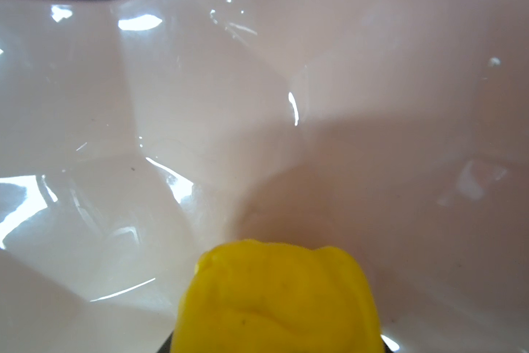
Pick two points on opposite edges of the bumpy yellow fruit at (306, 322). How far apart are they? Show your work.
Physical size ≈ 5.8 cm
Edges: (177, 322), (379, 322)
Size in pixels = 379 - 177 = 202 px
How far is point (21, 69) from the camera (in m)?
0.090
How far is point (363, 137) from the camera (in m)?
0.083
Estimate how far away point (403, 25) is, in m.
0.073
